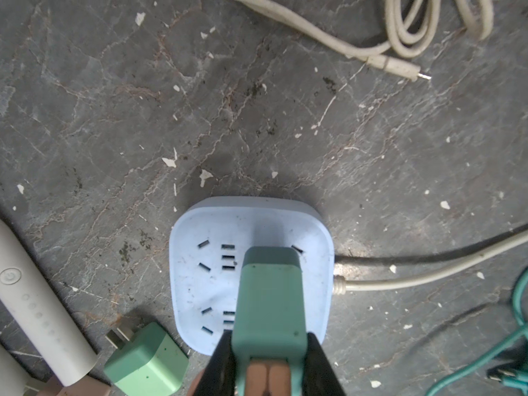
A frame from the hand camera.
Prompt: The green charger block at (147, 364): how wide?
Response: 6.2 cm

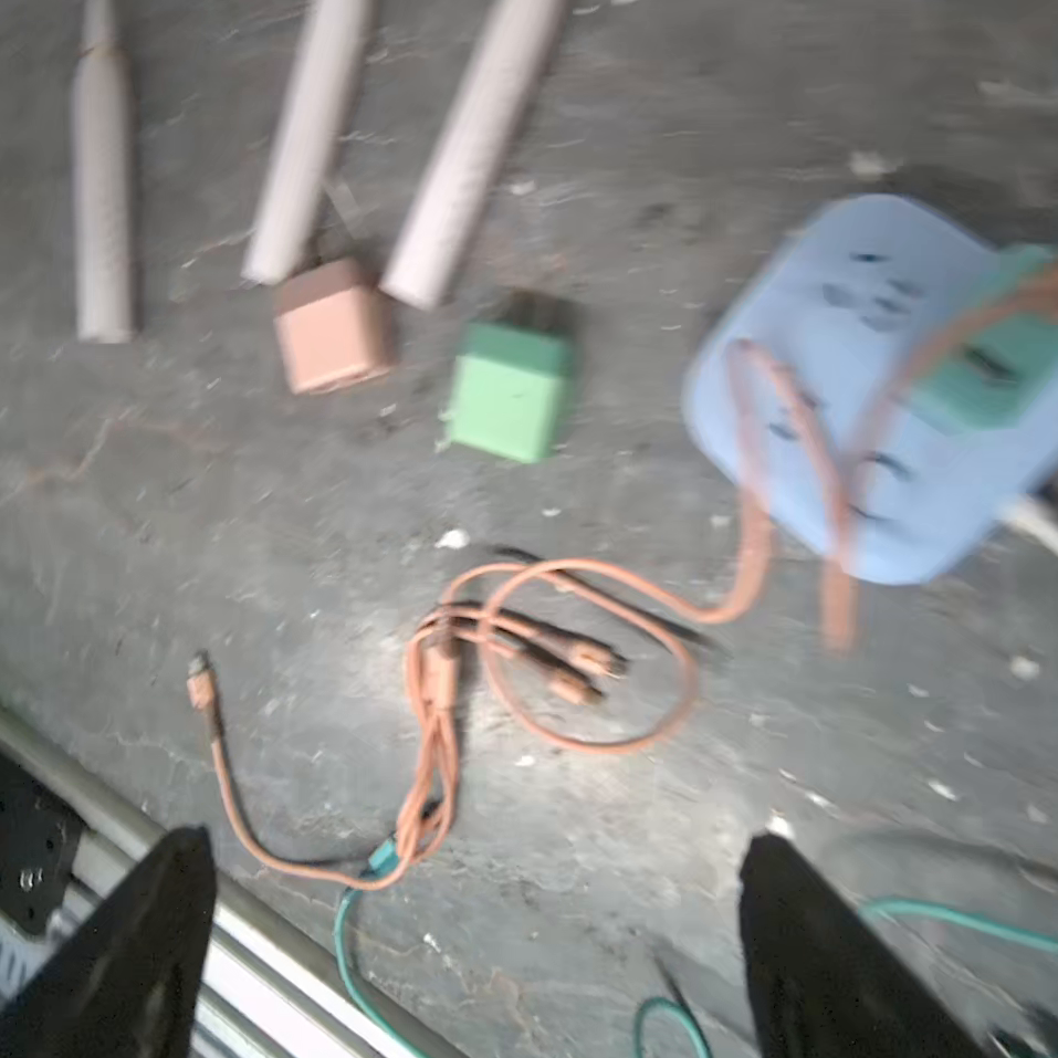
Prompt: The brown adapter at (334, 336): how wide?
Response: 4.5 cm

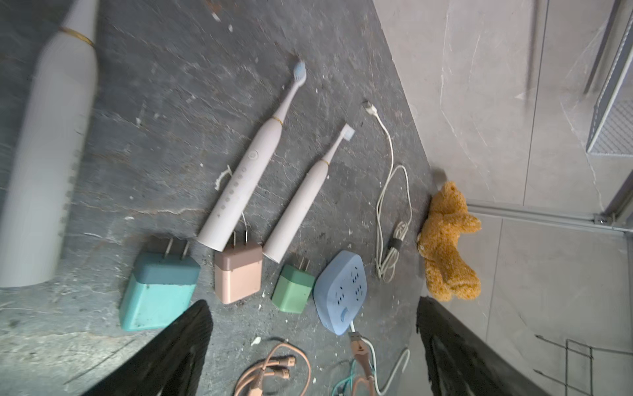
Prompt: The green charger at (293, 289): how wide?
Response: 4.5 cm

